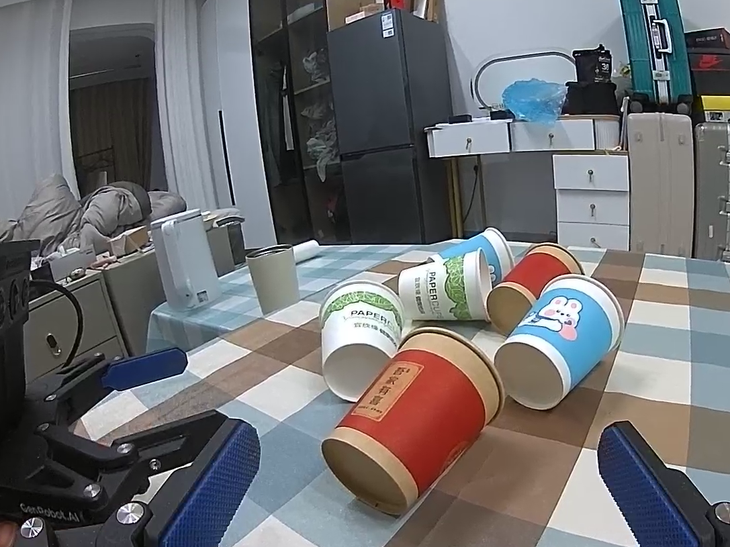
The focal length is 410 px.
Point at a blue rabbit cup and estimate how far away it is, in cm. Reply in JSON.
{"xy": [565, 341], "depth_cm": 26.7}
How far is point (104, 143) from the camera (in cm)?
333.8
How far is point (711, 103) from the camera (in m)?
1.514
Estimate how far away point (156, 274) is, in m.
1.088
